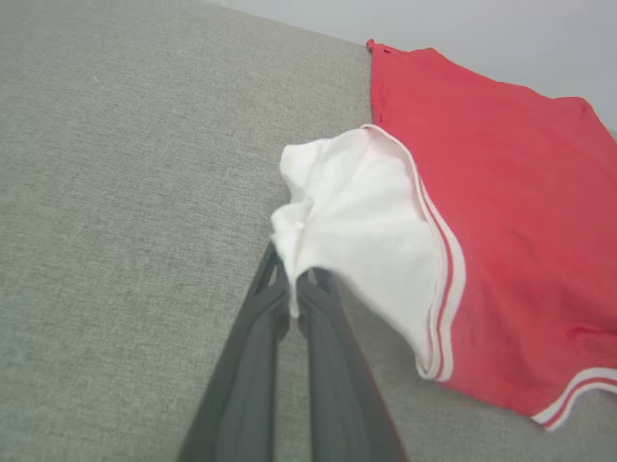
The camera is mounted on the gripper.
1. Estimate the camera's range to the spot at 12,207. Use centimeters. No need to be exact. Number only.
16
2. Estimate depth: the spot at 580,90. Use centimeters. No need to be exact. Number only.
60
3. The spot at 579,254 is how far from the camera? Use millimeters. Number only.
227
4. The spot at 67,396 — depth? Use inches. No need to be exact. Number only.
5
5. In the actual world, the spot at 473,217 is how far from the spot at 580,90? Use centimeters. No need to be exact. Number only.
63
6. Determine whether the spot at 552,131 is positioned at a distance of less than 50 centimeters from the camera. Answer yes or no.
Yes.
